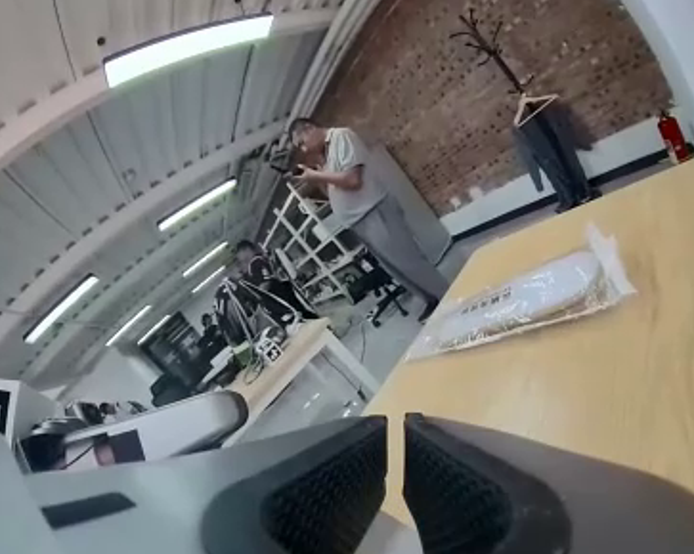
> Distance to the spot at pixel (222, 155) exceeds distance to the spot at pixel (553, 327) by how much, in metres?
3.5
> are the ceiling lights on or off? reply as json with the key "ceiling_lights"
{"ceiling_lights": "on"}
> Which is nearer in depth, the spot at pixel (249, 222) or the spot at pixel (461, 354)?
spot at pixel (461, 354)
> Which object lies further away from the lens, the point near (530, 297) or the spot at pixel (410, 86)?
spot at pixel (410, 86)
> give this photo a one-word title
workshop
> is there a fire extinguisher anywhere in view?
yes, a red one
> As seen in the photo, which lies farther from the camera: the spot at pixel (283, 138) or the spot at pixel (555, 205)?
spot at pixel (283, 138)
